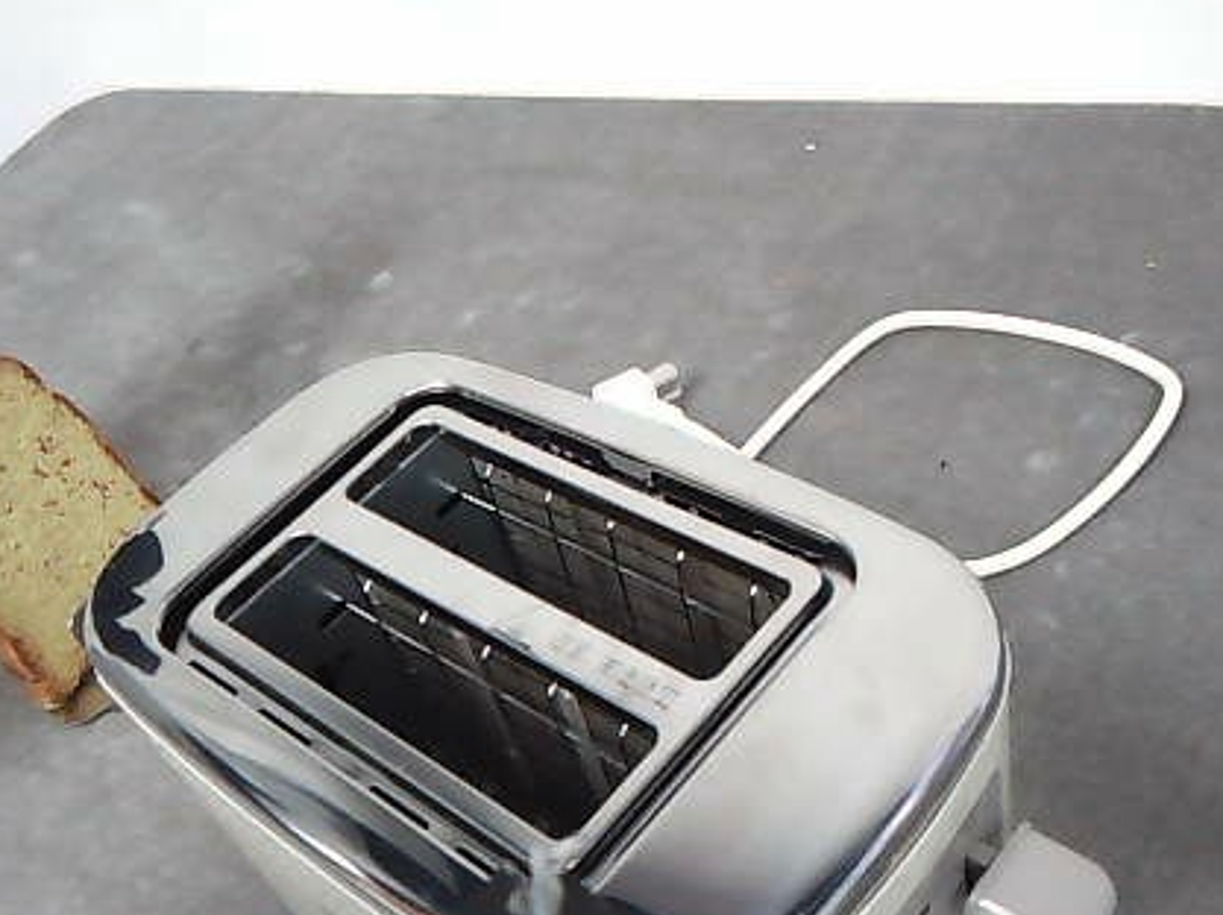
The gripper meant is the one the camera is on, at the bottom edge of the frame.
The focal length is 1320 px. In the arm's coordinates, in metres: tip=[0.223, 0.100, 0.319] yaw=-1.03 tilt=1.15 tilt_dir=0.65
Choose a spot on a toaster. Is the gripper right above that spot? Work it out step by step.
Toaster: at (564, 675)
Going straight down, the gripper lands: below the picture
Error right in the picture ~ -0.027 m
Error up in the picture ~ 0.142 m
Picture right, in the arm's axes = (cos(yaw), sin(yaw)) = (cos(-1.03), sin(-1.03)) = (0.515, -0.857)
Picture up, in the arm's axes = (-sin(yaw), cos(yaw)) = (0.857, 0.515)
Move = error right * picture right + error up * picture up = -0.027 * (0.515, -0.857) + 0.142 * (0.857, 0.515) = (0.108, 0.096) m
Target = tip + move = (0.223, 0.100) + (0.108, 0.096) = (0.331, 0.196) m
Length of the move = sqrt(0.108**2 + 0.096**2) = 0.144 m
Lined up (within 0.02 m)? 0.144 >= 0.02, so no
